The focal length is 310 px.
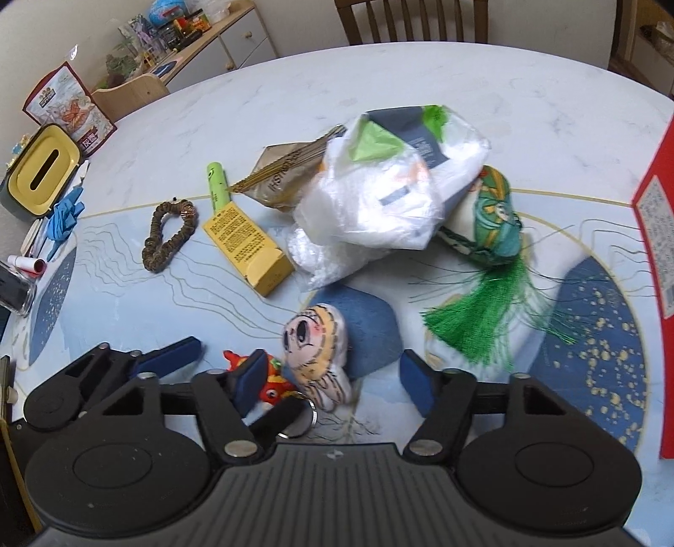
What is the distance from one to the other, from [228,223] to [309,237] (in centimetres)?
8.6

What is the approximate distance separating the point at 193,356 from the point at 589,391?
10.19 inches

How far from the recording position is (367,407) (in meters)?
0.17

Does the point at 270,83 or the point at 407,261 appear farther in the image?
the point at 270,83

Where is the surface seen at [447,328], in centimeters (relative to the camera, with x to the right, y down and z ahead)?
(6.6, 2.8, 17.5)

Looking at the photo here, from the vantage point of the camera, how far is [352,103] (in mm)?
303

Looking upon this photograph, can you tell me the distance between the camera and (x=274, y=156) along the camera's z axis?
0.662 ft

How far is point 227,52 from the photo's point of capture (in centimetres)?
69.1

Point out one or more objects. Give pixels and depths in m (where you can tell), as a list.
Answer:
- horse (274, 385)
- green tasselled pouch (493, 219): 0.157 m
- tissue box (42, 168)
- red box (657, 253)
- small plush doll (316, 345): 0.149 m

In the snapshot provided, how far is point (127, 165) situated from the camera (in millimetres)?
404

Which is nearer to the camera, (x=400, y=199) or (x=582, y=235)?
(x=400, y=199)

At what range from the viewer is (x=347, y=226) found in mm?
145

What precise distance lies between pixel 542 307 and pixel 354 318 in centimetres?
12.2

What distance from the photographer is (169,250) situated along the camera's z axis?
261mm

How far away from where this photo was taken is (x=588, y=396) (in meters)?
0.13

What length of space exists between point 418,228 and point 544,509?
12.3cm

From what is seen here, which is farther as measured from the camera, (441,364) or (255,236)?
(255,236)

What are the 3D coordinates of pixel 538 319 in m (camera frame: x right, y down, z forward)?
(0.126, 0.024, 0.163)
